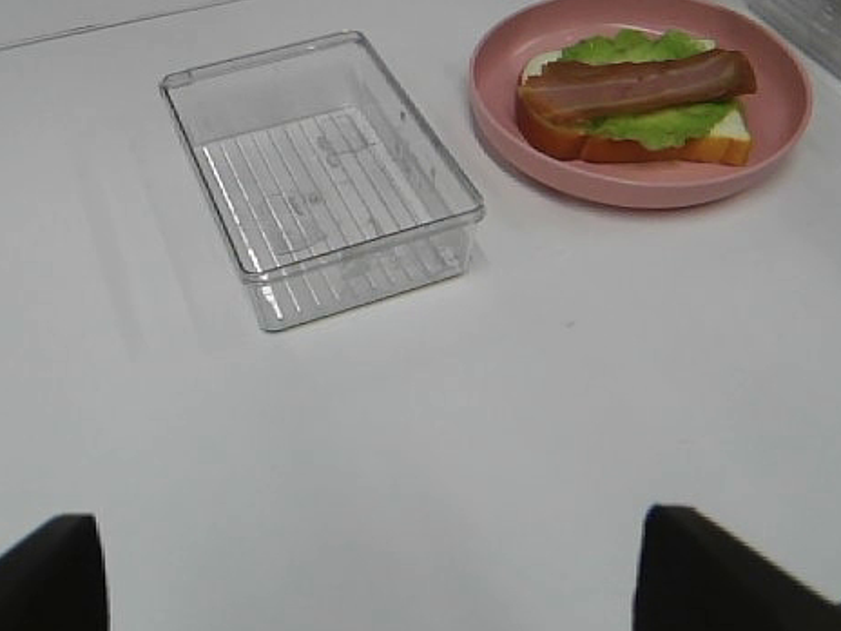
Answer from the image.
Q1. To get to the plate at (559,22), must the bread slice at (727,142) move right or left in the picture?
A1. left

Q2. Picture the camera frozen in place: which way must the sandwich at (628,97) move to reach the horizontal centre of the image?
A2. left

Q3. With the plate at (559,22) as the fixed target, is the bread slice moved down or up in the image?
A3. up

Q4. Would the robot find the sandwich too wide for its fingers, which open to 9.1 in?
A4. no

